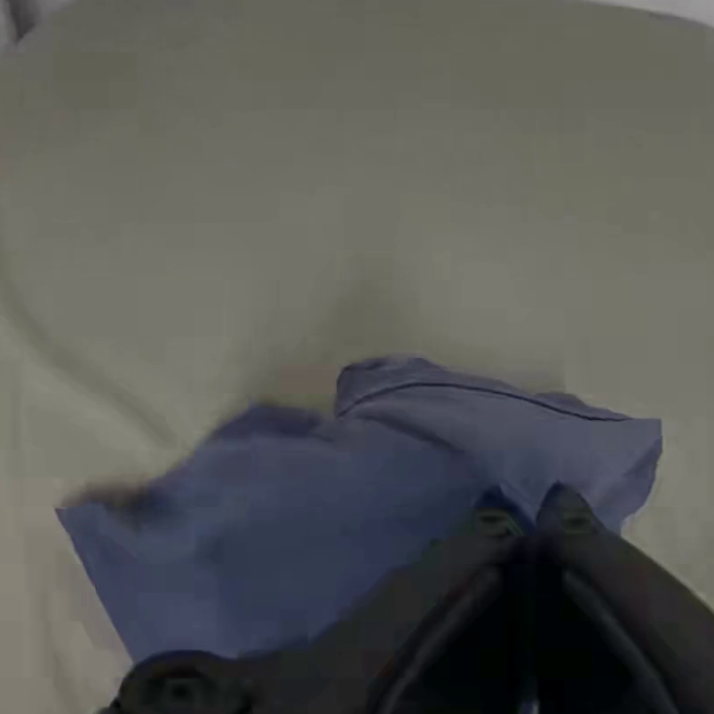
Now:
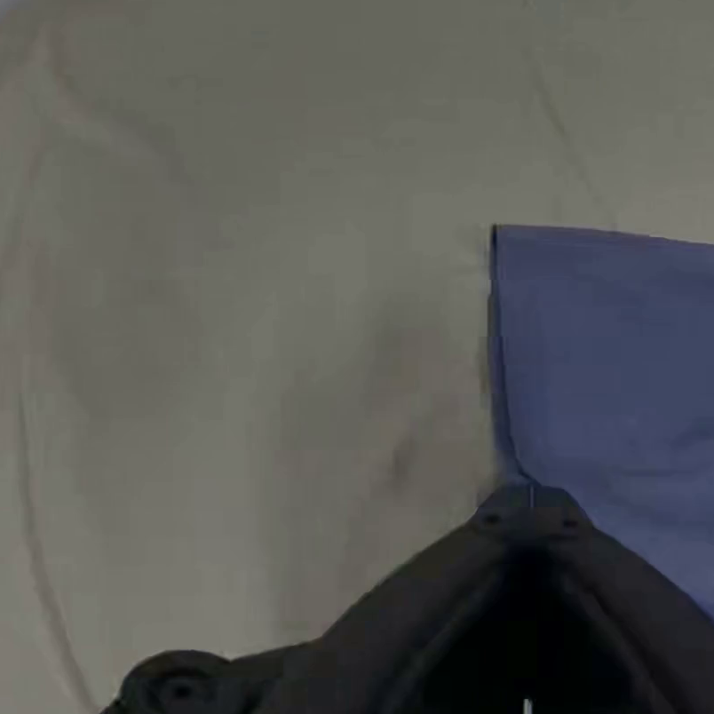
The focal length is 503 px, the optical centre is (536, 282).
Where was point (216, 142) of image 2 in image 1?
[220, 414]
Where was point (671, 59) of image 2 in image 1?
[675, 190]
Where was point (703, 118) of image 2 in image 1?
out of view
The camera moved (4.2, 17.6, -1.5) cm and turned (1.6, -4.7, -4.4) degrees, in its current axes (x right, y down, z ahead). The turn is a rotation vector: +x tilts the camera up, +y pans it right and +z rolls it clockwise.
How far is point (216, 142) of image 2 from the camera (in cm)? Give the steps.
Match in image 1: (220, 414)
Lens distortion: too large to triangulate
Depth by eye ≈ 30.1 cm
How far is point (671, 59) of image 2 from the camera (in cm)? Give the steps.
Match in image 1: (675, 190)
Lens distortion: too large to triangulate
Depth by eye ≈ 50.6 cm
